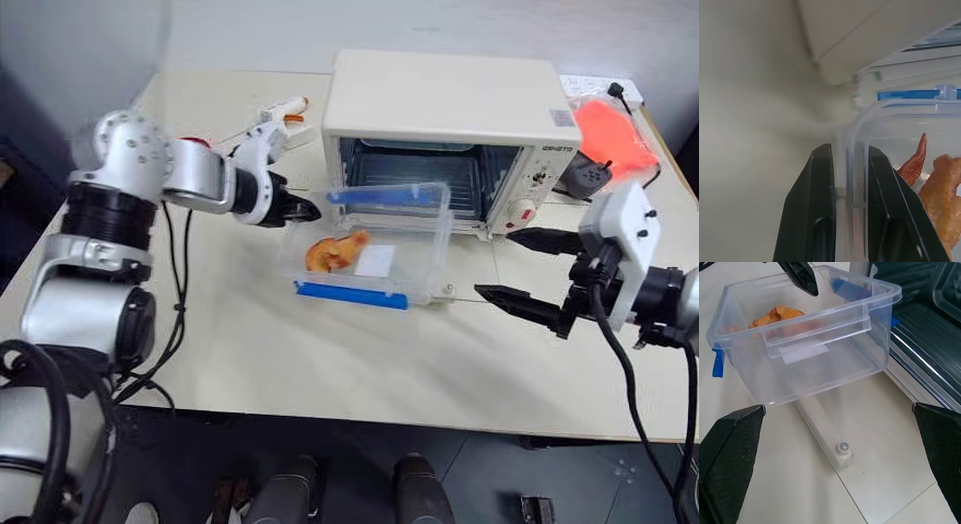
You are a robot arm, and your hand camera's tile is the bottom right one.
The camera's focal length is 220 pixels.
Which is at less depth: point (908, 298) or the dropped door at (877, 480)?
the dropped door at (877, 480)
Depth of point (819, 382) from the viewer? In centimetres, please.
20 centimetres from the camera.
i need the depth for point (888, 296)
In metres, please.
Its depth is about 0.18 metres.
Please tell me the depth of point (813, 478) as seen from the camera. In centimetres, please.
Roughly 22 centimetres from the viewpoint.
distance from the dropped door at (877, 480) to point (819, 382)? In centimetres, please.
It comes to 12 centimetres.
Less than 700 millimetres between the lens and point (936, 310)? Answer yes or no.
Yes.
